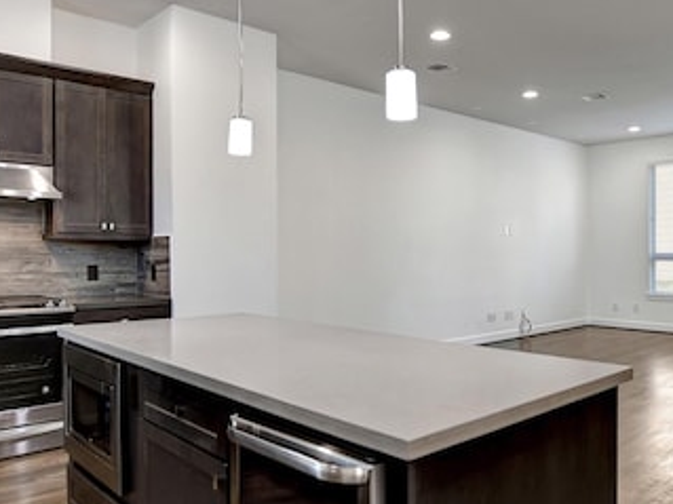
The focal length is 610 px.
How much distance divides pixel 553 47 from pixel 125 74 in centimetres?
342

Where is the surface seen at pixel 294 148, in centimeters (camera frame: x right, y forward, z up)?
(-38, 583, 99)

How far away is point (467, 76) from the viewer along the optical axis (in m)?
5.87

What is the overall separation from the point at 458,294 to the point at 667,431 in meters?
3.54

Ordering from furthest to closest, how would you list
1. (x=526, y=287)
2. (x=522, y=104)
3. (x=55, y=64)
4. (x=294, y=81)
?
(x=526, y=287), (x=522, y=104), (x=294, y=81), (x=55, y=64)

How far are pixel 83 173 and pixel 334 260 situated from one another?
2.59m

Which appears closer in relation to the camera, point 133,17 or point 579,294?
point 133,17

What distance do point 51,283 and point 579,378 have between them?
3965mm

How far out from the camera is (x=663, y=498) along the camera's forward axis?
3022 millimetres

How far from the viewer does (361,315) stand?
6.37 m

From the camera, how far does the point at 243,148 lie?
9.84 ft

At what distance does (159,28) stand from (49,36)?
73 cm

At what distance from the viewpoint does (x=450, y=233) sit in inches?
290

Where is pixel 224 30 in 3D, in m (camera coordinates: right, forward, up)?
(-0.81, 4.57, 1.64)

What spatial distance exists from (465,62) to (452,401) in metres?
4.56

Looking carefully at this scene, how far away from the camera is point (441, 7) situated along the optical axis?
13.6ft

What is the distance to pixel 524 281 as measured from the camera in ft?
27.5

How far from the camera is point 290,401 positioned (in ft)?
4.72

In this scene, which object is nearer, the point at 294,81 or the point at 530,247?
the point at 294,81

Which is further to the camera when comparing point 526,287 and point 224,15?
point 526,287

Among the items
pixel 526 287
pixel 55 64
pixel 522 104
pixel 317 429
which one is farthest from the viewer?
pixel 526 287

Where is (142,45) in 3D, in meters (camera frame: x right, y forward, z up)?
(-1.46, 4.76, 1.58)

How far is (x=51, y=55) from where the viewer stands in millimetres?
4293
